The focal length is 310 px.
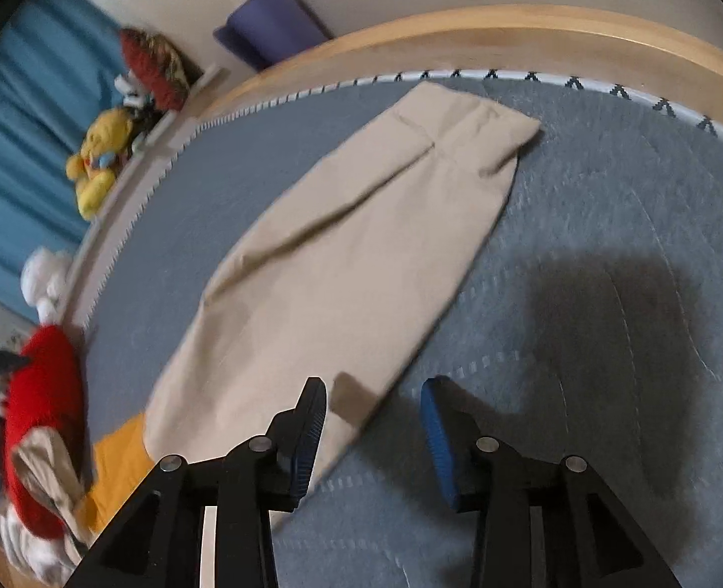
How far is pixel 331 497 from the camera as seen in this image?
126 mm

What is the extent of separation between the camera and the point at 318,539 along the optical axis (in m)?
0.118

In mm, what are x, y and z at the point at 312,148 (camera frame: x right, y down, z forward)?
(-49, -145, 280)

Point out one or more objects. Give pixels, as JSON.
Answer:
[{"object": "wooden bed rail", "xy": [520, 26]}, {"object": "blue curtain", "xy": [16, 131]}]

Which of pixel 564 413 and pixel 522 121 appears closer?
pixel 564 413

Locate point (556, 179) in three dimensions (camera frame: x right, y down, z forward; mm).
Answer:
(105, -63, 135)

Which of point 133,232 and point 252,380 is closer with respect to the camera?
point 252,380

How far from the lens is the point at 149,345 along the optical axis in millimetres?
316

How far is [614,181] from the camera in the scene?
11.4cm

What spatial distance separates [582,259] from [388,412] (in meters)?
0.113

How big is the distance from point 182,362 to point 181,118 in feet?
3.125

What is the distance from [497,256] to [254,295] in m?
0.137

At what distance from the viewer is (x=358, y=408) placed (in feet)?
0.437

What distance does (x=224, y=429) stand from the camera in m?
0.162

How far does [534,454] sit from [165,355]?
33.1 cm

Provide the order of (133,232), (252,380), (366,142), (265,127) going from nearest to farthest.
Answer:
(252,380) → (366,142) → (265,127) → (133,232)

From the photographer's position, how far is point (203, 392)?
6.75 inches

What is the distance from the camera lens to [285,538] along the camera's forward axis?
0.412ft
